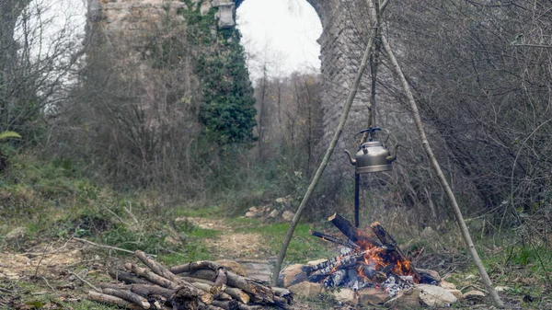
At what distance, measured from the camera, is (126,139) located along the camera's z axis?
589 inches

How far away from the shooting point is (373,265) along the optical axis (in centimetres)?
584

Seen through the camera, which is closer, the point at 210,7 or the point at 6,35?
the point at 6,35

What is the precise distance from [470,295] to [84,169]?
427 inches

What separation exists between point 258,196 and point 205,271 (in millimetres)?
8206

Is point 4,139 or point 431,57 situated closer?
point 431,57

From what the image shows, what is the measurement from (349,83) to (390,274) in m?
4.38

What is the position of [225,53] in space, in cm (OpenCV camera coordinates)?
(-152, -307, 1708)

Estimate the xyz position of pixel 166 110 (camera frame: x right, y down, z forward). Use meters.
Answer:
(-2.97, -1.19, 15.23)

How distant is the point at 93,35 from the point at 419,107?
9.44 meters

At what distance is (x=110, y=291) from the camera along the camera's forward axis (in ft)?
15.5

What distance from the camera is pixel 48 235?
7.46 meters

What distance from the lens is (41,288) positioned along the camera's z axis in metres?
5.07

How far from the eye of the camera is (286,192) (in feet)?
41.6

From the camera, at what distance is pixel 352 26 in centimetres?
802

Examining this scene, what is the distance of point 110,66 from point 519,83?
11124 mm

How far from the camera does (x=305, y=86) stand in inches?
520

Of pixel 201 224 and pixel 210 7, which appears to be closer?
pixel 201 224

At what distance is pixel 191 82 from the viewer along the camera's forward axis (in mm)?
16234

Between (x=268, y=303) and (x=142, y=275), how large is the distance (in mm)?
1126

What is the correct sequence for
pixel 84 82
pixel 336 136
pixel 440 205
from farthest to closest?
pixel 84 82 > pixel 440 205 > pixel 336 136

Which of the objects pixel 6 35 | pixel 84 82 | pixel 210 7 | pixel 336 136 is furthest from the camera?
pixel 210 7

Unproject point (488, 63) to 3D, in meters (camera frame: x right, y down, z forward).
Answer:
(2.63, -1.12, 6.96)
